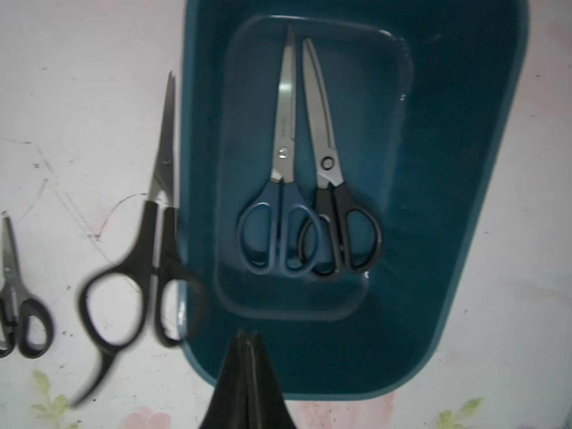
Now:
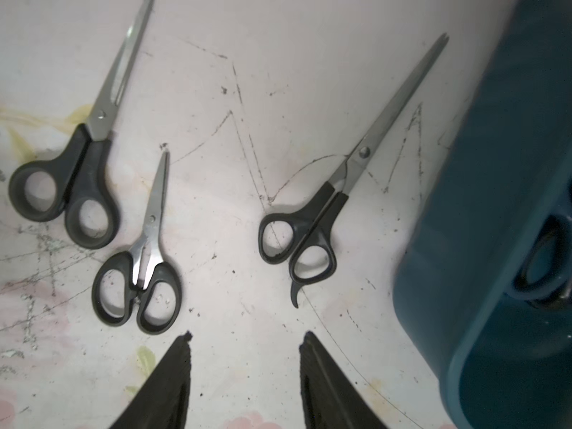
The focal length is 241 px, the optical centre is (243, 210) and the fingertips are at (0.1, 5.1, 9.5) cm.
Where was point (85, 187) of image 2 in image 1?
out of view
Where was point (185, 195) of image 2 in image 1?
[32, 246]
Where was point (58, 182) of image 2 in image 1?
out of view
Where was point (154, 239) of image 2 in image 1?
[16, 283]
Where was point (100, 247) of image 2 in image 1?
out of view
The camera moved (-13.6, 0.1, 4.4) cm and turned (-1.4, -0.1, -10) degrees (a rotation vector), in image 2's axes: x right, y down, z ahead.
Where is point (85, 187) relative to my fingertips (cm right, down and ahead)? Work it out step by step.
Match in image 1: out of view, so can't triangulate
Depth: about 14.1 cm
Right of the camera = (x - centre x) * depth / focal length = (85 - 243) * 14.1 / 241 = -9.2 cm
Down from the camera = (y - centre y) * depth / focal length = (187 - 210) * 14.1 / 241 = -1.3 cm
Offset = (right, down, depth) - fingertips = (-9.2, -1.3, 14.1) - (0.1, 5.1, 9.5) = (-9.3, -6.4, 4.6) cm
Between the fingers? no
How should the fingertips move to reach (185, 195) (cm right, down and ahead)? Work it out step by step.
Match in image 1: (32, 246)
Lens distortion: small
Without the rotation = (32, 246) rotated by (1.4, 0.1, 10) degrees = (31, 203)
Shift in x = 31 - 185 = -154 px
Pixels from centre = 31 - 243 = -212 px
Depth = (focal length * move right - pixels from centre * move ahead) / shift = (241 * (-13.6) - (-212) * 4.4) / (-154) = (-3277.6 - (-932.8)) / (-154) = -2344.8 / (-154) = 15.2 cm
Right of the camera = (x - centre x) * depth / focal length = (185 - 243) * 15.2 / 241 = -3.7 cm
Down from the camera = (y - centre y) * depth / focal length = (195 - 210) * 15.2 / 241 = -0.9 cm
Offset = (right, down, depth) - fingertips = (-3.7, -0.9, 15.2) - (0.1, 5.1, 9.5) = (-3.8, -6.0, 5.7) cm
Between the fingers? no
